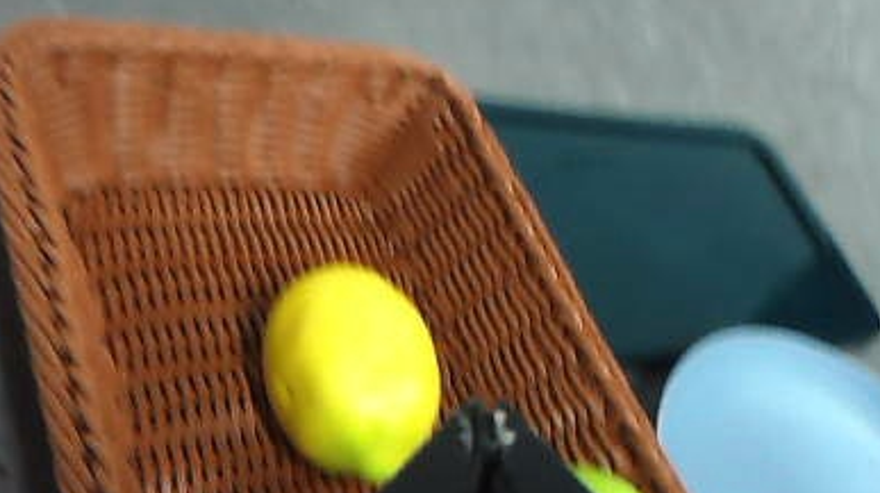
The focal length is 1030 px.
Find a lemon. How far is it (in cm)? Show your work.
Pixel: (351, 371)
Endpoints: (285, 434), (413, 305)
Apparent span = √((413 - 285)² + (434 - 305)²) = 182 px
Actual span ≈ 6.0 cm
Distance = focal length × actual span / apparent span = 1030 × 6.0 / 182 = 34.0 cm
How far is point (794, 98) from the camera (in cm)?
73.3
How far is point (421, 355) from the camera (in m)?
0.341
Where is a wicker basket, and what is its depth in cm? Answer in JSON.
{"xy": [85, 205], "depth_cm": 37.8}
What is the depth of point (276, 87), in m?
0.410
